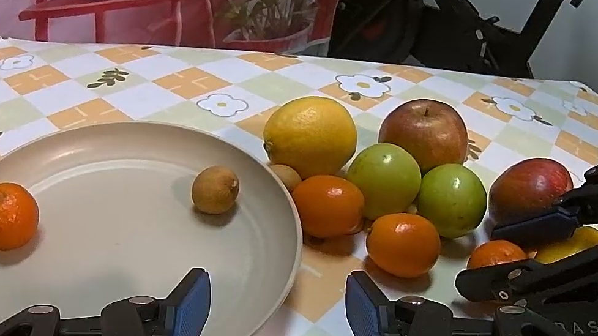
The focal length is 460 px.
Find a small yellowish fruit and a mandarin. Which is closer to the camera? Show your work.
Small yellowish fruit: pixel (215, 190), depth ≈ 25.4 cm
Mandarin: pixel (7, 212), depth ≈ 21.0 cm
Compare the depths: 21.0 < 25.4
Closer: mandarin
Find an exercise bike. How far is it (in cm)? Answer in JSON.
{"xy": [384, 22], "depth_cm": 136.9}
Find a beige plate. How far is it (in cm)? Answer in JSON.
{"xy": [123, 229], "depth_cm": 24.9}
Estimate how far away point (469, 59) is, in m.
1.25
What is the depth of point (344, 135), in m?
0.29
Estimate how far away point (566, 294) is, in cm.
14.4
